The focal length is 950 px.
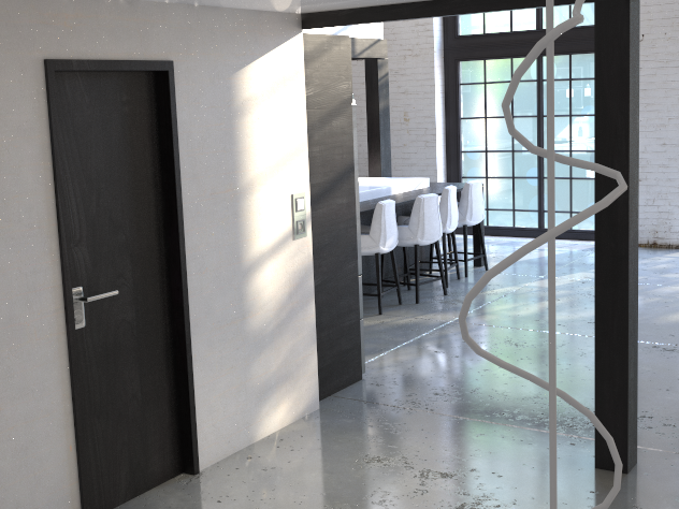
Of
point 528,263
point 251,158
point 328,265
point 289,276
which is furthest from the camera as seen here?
point 528,263

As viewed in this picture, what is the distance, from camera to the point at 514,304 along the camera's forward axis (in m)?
8.18

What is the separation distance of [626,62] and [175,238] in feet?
7.27

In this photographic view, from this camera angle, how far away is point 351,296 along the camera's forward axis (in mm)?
6029

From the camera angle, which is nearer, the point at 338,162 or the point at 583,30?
the point at 338,162

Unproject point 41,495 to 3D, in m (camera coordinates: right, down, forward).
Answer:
(-1.23, 0.99, 3.92)

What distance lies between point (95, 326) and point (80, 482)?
2.20ft

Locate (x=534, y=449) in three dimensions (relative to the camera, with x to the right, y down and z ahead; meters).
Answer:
(0.99, 0.99, 4.89)

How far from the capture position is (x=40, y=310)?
12.7ft

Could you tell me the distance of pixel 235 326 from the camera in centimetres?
494

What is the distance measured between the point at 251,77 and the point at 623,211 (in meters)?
1.98

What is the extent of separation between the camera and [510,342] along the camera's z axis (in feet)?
22.9

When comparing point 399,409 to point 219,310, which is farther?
point 399,409

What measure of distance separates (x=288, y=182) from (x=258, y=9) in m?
0.95

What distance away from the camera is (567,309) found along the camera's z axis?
7.91m

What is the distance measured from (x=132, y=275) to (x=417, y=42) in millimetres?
8256

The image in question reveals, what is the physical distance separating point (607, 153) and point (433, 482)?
1.73 m

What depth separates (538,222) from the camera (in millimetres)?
11750

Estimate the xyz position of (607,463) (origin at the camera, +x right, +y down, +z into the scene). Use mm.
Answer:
(1277, 995, 4586)

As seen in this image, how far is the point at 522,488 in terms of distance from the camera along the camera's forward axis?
443cm

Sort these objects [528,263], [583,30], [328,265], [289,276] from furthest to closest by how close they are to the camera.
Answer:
[583,30] → [528,263] → [328,265] → [289,276]

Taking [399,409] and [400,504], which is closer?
[400,504]

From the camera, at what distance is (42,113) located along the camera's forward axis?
3807mm
